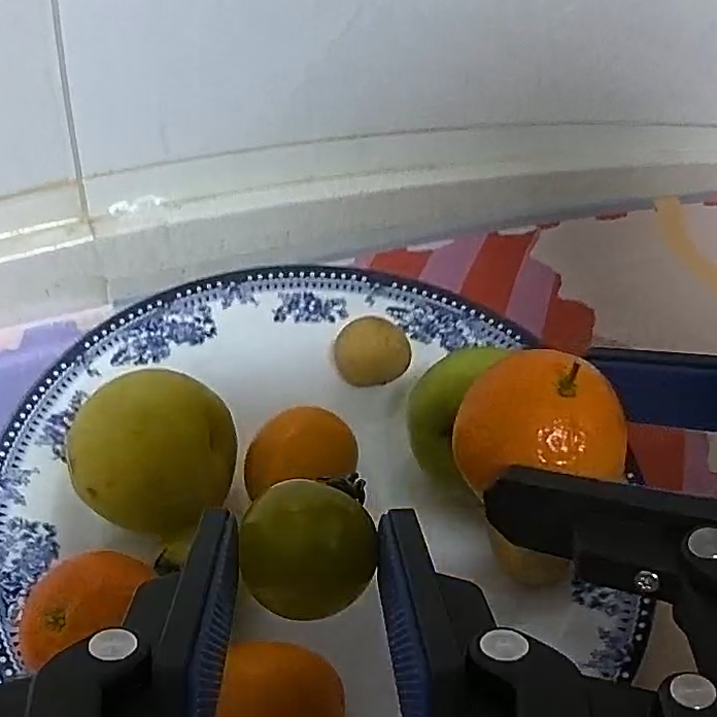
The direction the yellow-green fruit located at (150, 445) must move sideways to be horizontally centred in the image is right.
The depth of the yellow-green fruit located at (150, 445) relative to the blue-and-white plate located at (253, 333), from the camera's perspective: closer.
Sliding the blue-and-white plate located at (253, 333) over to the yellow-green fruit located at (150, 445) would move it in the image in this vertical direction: down.
